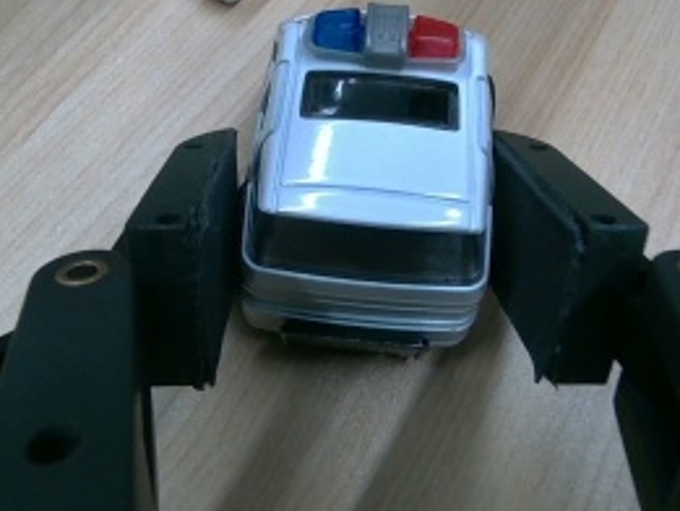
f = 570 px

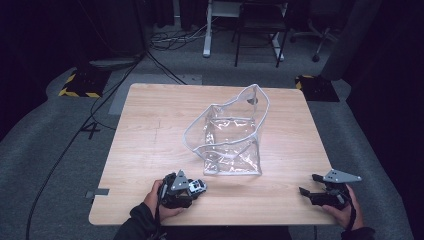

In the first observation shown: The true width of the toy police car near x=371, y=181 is 3.6 cm.
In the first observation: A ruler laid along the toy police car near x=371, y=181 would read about 5.4 cm.
